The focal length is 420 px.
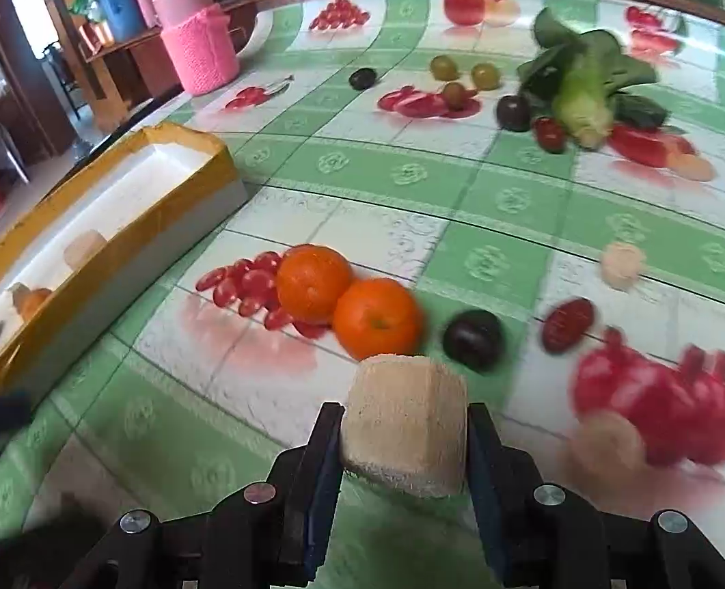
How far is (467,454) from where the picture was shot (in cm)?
10.2

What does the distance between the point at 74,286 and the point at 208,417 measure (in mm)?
108

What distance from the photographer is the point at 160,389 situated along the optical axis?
0.629ft

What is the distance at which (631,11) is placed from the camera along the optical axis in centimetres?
28.7

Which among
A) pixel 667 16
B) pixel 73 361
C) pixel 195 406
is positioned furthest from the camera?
pixel 667 16

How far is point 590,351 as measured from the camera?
0.159 metres

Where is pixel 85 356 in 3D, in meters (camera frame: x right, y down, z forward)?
(-0.173, 0.036, 0.218)

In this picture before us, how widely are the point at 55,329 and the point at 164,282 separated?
0.248ft

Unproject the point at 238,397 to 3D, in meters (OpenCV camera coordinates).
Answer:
(-0.057, 0.046, 0.180)

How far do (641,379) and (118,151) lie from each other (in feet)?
1.431

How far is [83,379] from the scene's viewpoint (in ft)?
0.679

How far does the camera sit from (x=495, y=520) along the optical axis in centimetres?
7.3

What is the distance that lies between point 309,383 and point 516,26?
0.419m

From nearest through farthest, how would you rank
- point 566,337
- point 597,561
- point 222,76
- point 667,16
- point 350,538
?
point 597,561, point 350,538, point 566,337, point 667,16, point 222,76

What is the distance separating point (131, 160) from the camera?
1.150 feet

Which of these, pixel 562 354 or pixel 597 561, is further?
pixel 562 354

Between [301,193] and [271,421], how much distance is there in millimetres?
152

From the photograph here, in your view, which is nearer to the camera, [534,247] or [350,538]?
[350,538]

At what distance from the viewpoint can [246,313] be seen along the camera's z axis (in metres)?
0.210

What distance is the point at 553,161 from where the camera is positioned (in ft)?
0.790

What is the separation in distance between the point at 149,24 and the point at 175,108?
1333 millimetres

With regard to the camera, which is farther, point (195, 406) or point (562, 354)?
point (195, 406)

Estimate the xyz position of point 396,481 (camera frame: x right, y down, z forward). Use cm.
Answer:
(0.8, 4.8, 10.1)
